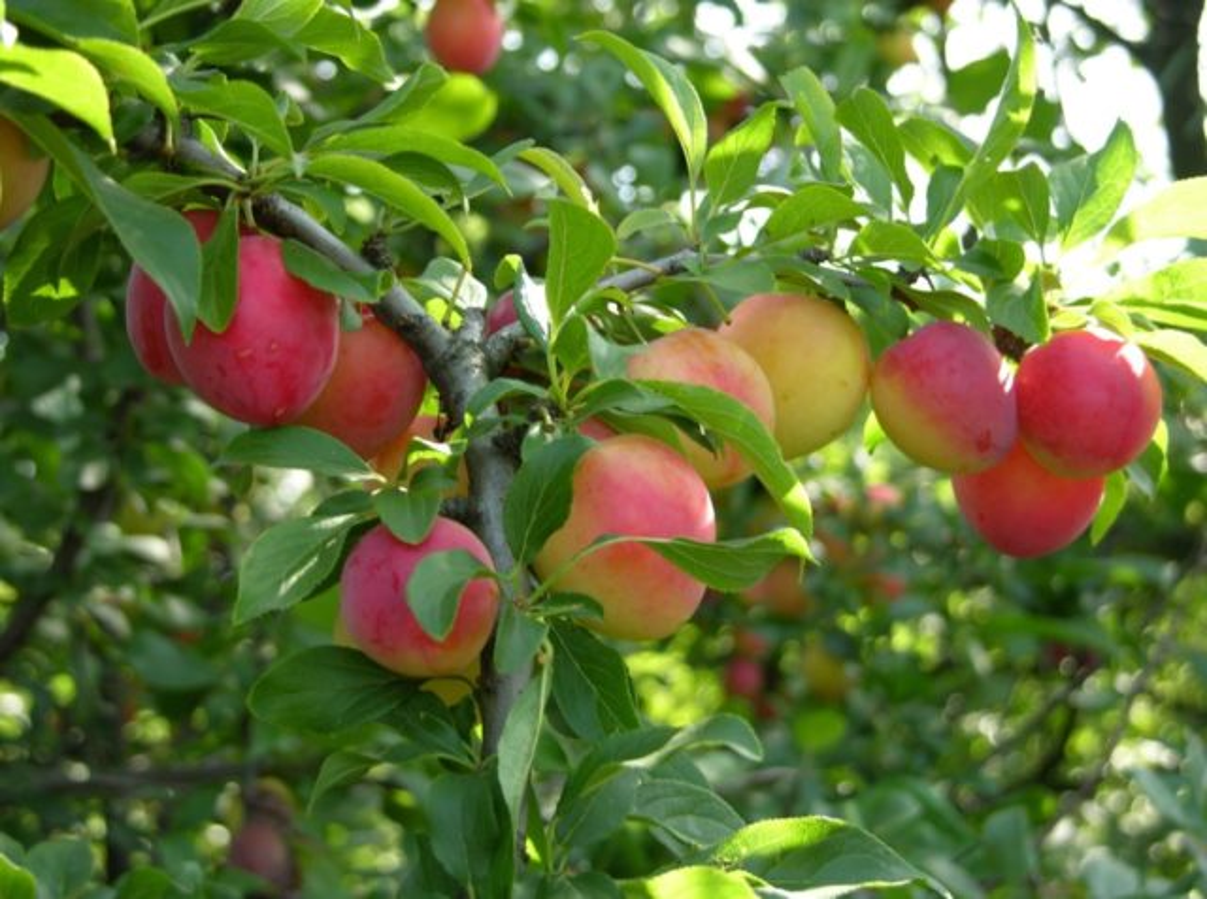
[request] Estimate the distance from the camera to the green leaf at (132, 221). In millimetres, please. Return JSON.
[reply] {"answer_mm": 477}
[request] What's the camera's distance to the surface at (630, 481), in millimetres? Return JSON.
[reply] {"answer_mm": 528}
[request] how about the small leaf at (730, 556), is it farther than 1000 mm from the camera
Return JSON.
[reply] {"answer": false}
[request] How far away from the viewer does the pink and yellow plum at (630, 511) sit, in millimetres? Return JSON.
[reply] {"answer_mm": 525}
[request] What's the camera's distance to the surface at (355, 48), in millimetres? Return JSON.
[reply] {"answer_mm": 559}
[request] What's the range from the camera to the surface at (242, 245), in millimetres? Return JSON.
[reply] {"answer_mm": 530}
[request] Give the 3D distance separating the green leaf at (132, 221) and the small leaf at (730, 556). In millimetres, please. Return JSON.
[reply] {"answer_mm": 137}
